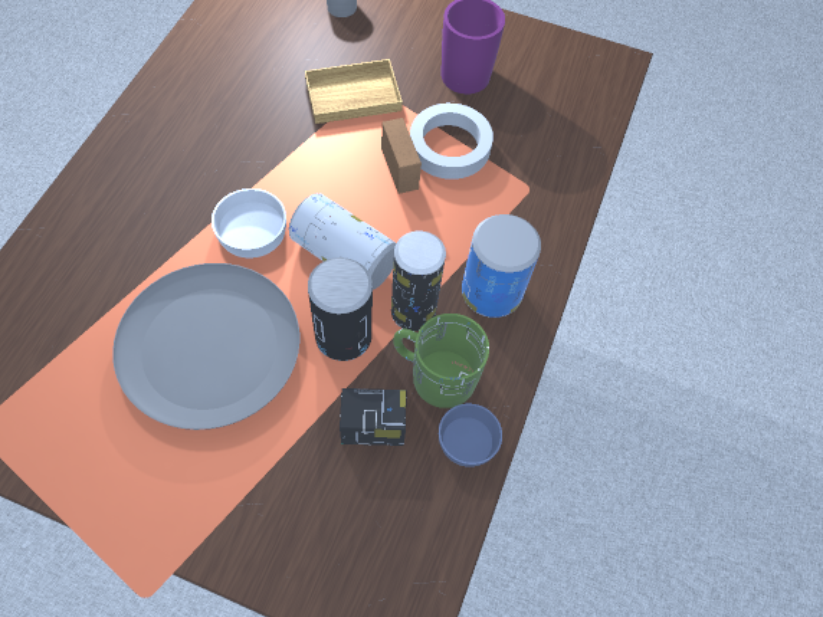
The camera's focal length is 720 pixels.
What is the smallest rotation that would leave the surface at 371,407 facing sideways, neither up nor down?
90°.
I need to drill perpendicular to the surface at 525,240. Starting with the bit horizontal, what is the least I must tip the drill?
90°.
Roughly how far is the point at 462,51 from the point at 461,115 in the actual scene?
8 centimetres.
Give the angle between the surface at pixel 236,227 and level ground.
0°.
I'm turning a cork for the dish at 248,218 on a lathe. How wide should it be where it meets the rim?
9 centimetres.
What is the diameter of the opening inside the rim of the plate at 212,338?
21 centimetres.
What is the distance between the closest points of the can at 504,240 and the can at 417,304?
4 centimetres.
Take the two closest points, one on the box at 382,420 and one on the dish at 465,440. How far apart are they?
4 centimetres.
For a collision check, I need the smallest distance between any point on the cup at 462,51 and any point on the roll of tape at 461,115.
4 centimetres.
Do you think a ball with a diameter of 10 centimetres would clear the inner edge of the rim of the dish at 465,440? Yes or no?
No.
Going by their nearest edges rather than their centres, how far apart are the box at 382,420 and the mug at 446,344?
2 centimetres.
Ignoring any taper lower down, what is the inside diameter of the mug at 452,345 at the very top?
7 centimetres.
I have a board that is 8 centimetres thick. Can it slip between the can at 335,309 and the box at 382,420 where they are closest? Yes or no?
No.
